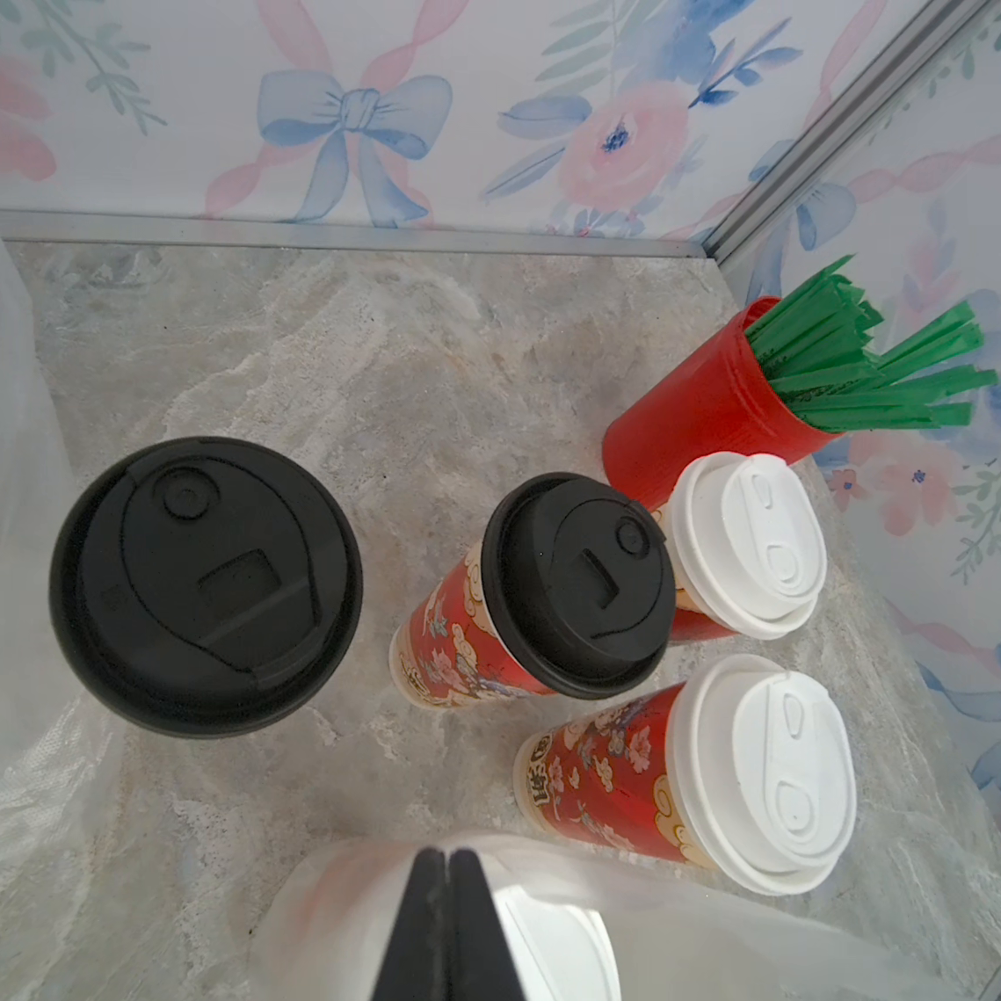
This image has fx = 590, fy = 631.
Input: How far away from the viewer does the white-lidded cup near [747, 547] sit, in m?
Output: about 0.270 meters
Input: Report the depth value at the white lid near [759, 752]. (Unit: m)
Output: about 0.229 meters
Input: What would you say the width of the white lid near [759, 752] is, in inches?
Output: about 2.9 inches
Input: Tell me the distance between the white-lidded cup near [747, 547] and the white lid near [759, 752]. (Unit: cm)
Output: about 8.6 centimeters
